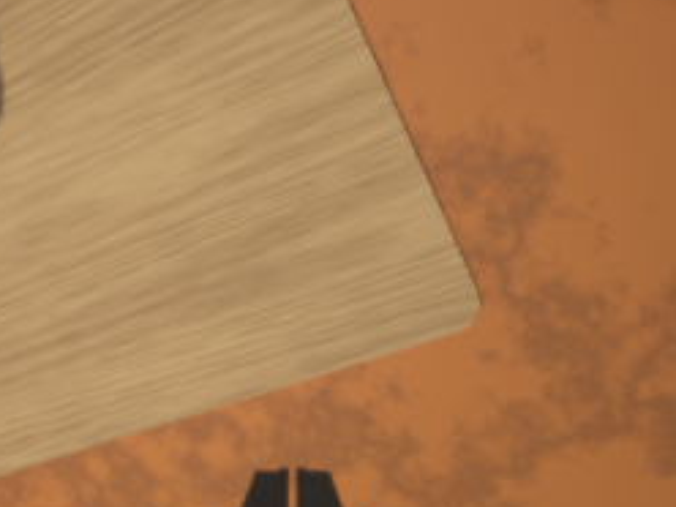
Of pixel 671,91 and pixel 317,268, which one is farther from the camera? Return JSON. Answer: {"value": "pixel 317,268"}
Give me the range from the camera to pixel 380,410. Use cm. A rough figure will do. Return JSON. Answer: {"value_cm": 34}
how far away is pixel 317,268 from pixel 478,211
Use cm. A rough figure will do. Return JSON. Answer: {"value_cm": 7}
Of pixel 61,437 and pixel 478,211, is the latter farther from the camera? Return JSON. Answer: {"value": false}
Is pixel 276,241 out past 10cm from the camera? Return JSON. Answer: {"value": true}
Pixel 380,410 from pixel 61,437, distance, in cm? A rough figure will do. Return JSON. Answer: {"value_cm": 16}
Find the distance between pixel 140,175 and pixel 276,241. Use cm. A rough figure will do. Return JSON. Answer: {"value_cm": 6}
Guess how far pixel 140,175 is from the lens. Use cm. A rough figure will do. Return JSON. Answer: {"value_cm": 30}
